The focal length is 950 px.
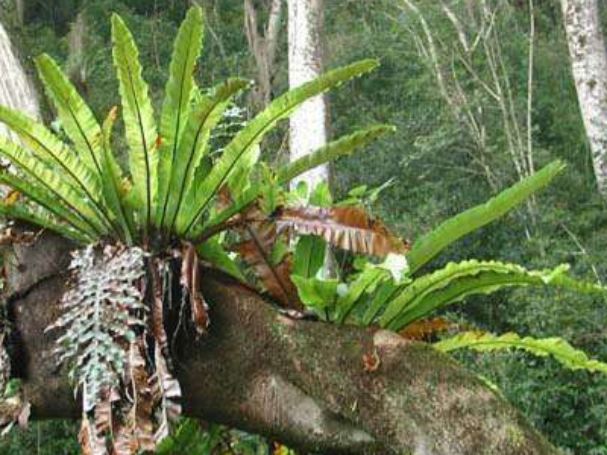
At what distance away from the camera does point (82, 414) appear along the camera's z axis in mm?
2278

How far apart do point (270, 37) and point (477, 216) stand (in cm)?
1030

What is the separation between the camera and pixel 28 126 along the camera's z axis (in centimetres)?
223

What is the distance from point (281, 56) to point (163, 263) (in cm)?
1387

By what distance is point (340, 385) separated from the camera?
206cm

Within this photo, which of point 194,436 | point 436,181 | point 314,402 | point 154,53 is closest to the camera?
point 314,402

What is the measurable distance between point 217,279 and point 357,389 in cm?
45

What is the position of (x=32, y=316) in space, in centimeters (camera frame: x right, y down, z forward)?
(-66, 22, 229)

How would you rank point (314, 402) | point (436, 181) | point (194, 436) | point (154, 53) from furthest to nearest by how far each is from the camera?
point (154, 53)
point (436, 181)
point (194, 436)
point (314, 402)

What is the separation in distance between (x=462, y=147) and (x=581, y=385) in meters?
4.94

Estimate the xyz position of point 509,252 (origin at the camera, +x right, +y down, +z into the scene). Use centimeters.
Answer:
(217, 26, 1016)

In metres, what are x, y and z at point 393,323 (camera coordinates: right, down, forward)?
(0.23, 0.24, 2.39)

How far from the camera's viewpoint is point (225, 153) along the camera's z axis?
230 cm

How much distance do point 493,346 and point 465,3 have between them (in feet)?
40.3

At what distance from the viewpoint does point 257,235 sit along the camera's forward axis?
2372 mm

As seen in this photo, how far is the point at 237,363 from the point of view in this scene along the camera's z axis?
216 cm

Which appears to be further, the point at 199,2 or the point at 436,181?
the point at 199,2

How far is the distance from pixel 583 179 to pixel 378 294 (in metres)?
10.5

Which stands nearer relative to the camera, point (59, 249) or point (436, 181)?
point (59, 249)

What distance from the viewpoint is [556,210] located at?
10.0 metres

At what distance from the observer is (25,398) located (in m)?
2.31

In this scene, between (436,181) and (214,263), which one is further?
(436,181)

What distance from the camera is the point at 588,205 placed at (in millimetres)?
10465
